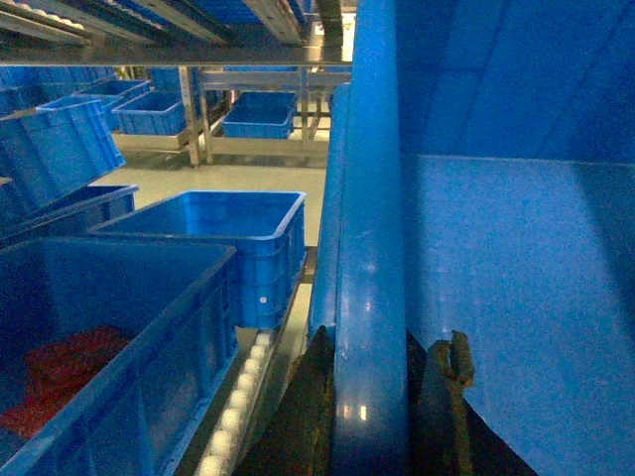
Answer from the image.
point [434, 307] z-depth = 25.4 cm
point [434, 307] to point [374, 424] straight line = 19.1 cm
camera range to point [367, 57] = 13.7 cm
3D dist point [212, 344] to point [367, 57] = 45.2 cm
camera distance difference point [212, 344] vs point [374, 424] = 44.2 cm
point [615, 211] depth beyond point [446, 444] = 23.1 cm
Distance (point [446, 444], point [529, 248]) = 23.7 cm
range to point [529, 248] = 27.1 cm
